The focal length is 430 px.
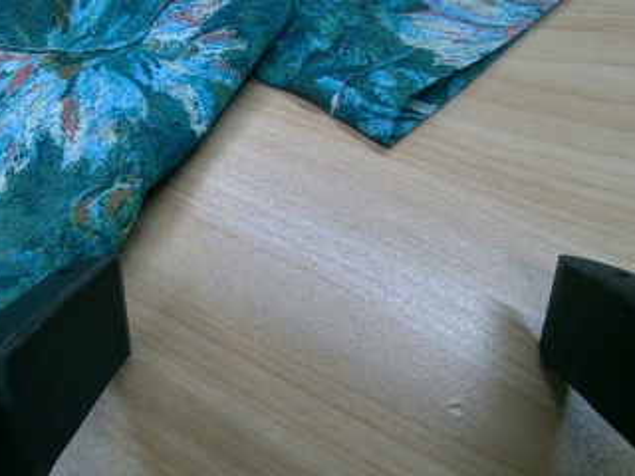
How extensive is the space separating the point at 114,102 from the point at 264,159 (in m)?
0.043

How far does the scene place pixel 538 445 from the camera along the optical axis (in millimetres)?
89

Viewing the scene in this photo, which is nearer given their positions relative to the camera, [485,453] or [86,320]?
[86,320]

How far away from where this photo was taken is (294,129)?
126 mm

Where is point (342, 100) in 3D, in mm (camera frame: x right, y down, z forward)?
(7, -39, 124)

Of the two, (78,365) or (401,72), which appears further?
(401,72)

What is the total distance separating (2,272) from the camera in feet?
0.300

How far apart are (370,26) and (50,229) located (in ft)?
0.379

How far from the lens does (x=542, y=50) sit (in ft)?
0.472

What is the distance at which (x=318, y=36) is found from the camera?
0.142 metres

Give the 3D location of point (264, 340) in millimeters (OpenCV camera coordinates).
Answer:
(-12, 23, 97)

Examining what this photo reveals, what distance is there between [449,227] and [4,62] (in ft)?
0.474

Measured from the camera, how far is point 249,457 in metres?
0.086

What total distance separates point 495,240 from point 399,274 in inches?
1.04

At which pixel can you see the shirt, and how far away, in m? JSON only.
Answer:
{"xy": [22, 119], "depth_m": 0.115}

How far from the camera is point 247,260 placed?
106 millimetres

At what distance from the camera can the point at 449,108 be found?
0.430 feet

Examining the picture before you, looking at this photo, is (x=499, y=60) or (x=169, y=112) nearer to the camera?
(x=169, y=112)
